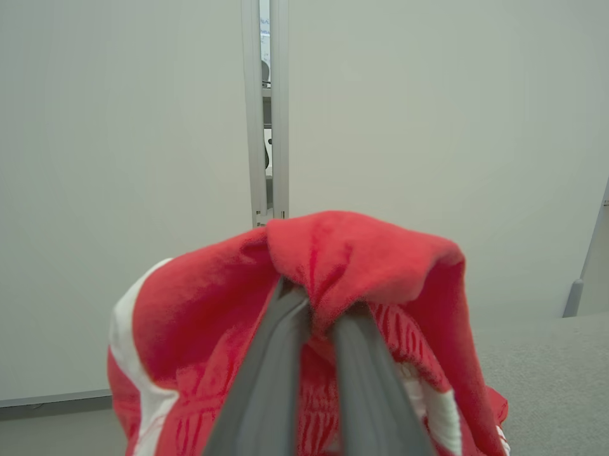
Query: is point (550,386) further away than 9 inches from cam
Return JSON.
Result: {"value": true}
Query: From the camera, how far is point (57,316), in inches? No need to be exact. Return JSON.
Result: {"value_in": 26}
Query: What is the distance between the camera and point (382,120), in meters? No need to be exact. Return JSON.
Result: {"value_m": 0.68}
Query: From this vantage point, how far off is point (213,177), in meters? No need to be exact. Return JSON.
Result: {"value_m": 0.66}
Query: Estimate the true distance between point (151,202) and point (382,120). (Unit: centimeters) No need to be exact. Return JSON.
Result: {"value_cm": 52}
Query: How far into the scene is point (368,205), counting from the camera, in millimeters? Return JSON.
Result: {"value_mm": 735}
